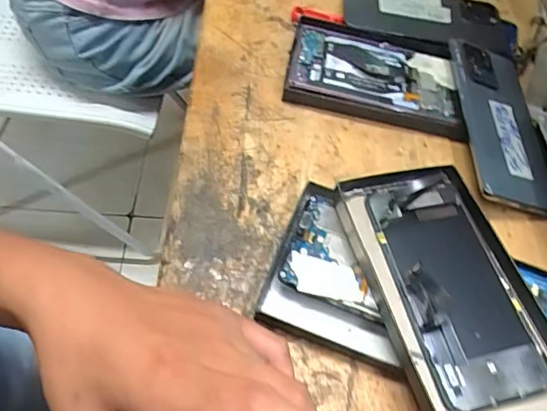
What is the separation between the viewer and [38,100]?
72.0 centimetres

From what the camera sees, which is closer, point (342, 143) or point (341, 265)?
point (341, 265)

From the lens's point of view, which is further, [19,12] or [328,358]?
[19,12]

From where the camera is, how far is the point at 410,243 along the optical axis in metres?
0.315

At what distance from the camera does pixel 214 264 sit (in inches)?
12.63

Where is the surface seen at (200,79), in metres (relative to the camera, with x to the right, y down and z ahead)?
(-0.056, -0.098, 0.385)

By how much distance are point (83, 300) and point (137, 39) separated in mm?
478

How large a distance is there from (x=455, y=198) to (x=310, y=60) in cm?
16.3

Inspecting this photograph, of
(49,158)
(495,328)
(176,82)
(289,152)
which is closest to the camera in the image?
(495,328)

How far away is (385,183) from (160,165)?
878 mm

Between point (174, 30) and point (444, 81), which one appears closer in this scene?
point (444, 81)

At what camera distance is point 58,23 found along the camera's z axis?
0.616 metres

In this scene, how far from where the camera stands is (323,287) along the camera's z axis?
0.298 metres

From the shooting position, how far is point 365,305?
29.7 cm

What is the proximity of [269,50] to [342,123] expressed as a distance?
0.094 metres

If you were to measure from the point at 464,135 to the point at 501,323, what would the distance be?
0.164 m

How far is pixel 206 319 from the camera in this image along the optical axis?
0.845 ft

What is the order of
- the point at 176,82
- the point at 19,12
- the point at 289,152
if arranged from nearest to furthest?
the point at 289,152 → the point at 19,12 → the point at 176,82

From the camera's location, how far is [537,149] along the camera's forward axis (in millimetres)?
387

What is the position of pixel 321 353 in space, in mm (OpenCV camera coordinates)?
(29, 88, 299)

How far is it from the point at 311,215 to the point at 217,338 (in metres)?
0.113

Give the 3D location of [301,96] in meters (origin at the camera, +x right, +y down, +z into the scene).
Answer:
(0.022, -0.086, 0.392)

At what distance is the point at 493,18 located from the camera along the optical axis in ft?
1.492
